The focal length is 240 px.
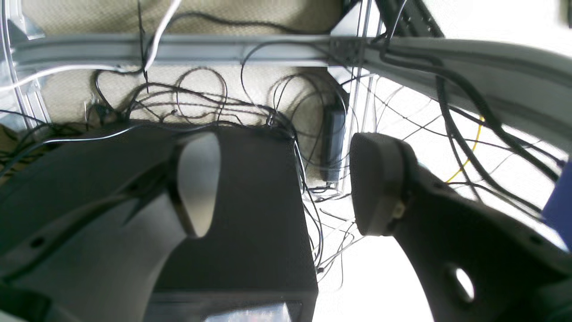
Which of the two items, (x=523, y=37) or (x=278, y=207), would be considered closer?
(x=278, y=207)

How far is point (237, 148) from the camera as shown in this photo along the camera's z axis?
20.56 inches

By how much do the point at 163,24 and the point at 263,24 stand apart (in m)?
0.22

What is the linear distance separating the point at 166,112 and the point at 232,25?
28.1cm

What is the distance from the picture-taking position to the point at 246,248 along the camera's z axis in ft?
0.90

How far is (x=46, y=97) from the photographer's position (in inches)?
24.21

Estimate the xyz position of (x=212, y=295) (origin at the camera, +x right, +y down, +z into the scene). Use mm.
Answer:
(-74, 125, 229)

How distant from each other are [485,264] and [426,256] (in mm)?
20

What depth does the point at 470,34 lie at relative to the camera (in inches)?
25.03

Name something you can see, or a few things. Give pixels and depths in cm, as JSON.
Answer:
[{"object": "black box", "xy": [250, 214], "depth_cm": 32.7}]

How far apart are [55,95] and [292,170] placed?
657 millimetres

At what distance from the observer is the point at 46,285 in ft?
0.15

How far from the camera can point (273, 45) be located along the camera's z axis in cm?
56.2

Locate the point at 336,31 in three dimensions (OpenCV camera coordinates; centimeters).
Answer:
(10.4, -30.0, 54.8)

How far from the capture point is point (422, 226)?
7.7cm

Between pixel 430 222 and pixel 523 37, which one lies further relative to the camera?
pixel 523 37

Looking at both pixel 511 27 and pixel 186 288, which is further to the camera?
pixel 511 27

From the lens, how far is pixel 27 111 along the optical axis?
0.59 meters
